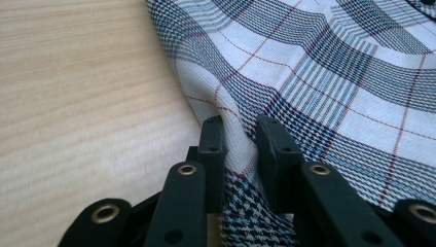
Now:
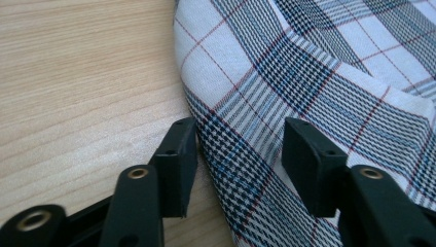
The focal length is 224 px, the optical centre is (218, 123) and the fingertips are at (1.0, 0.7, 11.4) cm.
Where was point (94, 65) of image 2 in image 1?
[77, 63]
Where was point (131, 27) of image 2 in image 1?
[115, 30]
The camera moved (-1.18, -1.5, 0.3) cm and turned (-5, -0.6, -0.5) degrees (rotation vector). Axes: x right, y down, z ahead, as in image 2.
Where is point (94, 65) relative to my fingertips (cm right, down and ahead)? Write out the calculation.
Same point in image 1: (77, 63)
Lens distortion: small
With the camera's turn undone = (77, 63) rotated by (5, 0.6, 0.5) degrees = (77, 41)
Shift in y = 41 - 65 = -24 px
Pixels from centre = 41 - 123 = -82 px
Depth = (focal length * move down - pixels from centre * move ahead) / shift = (224 * (-1.5) - (-82) * 0.3) / (-24) = (-336 - (-24.6)) / (-24) = -311.4 / (-24) = 13.0 cm
Right of the camera = (x - centre x) * depth / focal length = (94 - 218) * 13.0 / 224 = -7.2 cm
Down from the camera = (y - centre y) * depth / focal length = (65 - 123) * 13.0 / 224 = -3.4 cm
From the fingertips = (right, down, depth) - fingertips = (-7.2, -3.4, 13.0) - (1.0, 0.7, 11.4) = (-8.2, -4.1, 1.6) cm
Would closing now pinch that exact spot? no
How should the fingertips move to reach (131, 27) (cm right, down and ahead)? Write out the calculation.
Same point in image 1: (115, 30)
Lens distortion: small
With the camera's turn undone = (115, 30) rotated by (5, 0.6, 0.5) degrees = (115, 6)
Shift in y = 6 - 27 = -21 px
Pixels from centre = 6 - 123 = -117 px
Depth = (focal length * move down - pixels from centre * move ahead) / shift = (224 * (-1.5) - (-117) * 0.3) / (-21) = (-336 - (-35.1)) / (-21) = -300.9 / (-21) = 14.3 cm
Right of the camera = (x - centre x) * depth / focal length = (131 - 218) * 14.3 / 224 = -5.6 cm
Down from the camera = (y - centre y) * depth / focal length = (27 - 123) * 14.3 / 224 = -6.1 cm
From the fingertips = (right, down, depth) - fingertips = (-5.6, -6.1, 14.3) - (1.0, 0.7, 11.4) = (-6.6, -6.8, 2.9) cm
Would closing now pinch that exact spot? no
